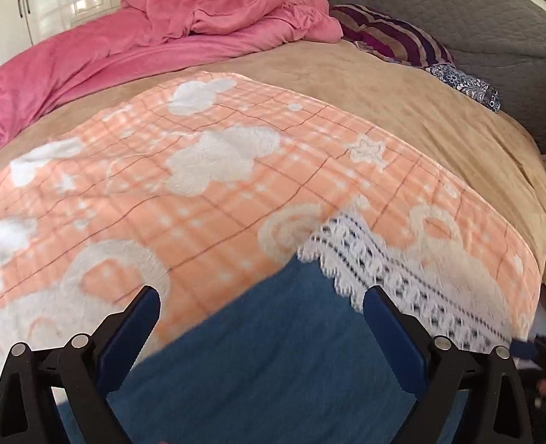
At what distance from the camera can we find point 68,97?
1.315 feet

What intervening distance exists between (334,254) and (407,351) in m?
0.108

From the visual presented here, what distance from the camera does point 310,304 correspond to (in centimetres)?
16.1

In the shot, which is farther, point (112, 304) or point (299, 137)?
point (299, 137)

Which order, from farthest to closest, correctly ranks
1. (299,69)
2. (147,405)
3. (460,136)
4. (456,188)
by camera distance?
(299,69)
(460,136)
(456,188)
(147,405)

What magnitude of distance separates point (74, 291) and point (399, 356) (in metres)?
0.240

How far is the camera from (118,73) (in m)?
0.431

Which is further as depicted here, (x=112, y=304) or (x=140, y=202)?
(x=140, y=202)

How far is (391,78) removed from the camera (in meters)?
0.520

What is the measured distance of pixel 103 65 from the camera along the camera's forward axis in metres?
0.410

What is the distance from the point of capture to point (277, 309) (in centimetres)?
15.9

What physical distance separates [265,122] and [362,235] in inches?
8.30

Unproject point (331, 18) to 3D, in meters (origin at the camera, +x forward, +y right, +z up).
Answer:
(0.713, 0.236, 0.772)

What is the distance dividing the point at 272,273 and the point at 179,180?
0.460ft

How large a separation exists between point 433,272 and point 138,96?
493 millimetres

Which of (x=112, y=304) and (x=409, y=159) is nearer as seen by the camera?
(x=112, y=304)

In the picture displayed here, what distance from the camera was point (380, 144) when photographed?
306 millimetres

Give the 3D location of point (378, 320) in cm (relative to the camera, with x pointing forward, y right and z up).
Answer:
(9.2, 4.4, -4.0)

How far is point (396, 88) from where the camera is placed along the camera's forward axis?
0.472 meters

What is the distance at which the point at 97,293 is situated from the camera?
0.556 feet

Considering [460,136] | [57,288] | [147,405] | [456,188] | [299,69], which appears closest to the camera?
[147,405]

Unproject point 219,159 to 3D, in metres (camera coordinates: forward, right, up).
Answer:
(0.271, -0.059, 0.069)

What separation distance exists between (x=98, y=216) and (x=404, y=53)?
3.189 feet
